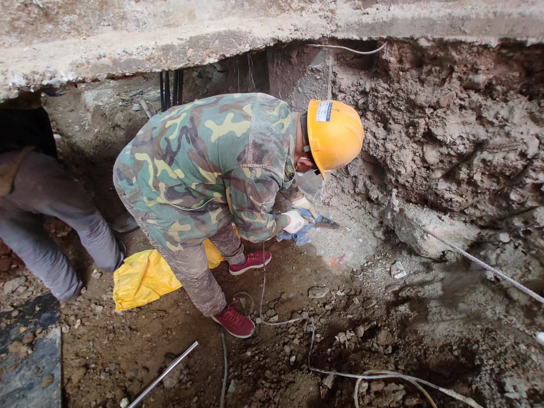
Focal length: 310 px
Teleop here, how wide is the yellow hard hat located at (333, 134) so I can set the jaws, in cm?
21.2 cm
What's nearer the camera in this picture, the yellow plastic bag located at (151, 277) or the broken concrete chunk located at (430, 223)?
the broken concrete chunk
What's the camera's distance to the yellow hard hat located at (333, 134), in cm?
96.1 cm
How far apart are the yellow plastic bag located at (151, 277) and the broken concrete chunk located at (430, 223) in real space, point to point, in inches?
53.2 in
